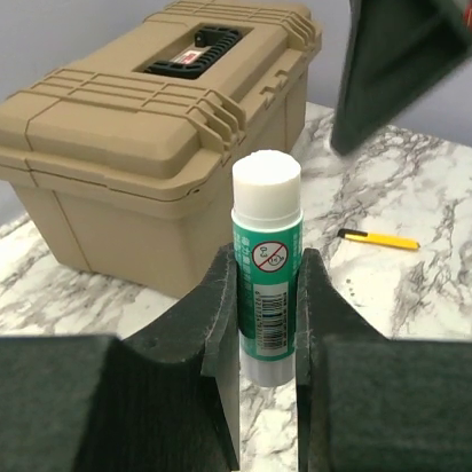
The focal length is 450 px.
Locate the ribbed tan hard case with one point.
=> x=142, y=140
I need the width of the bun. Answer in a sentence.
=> The camera can't see the bun from here.
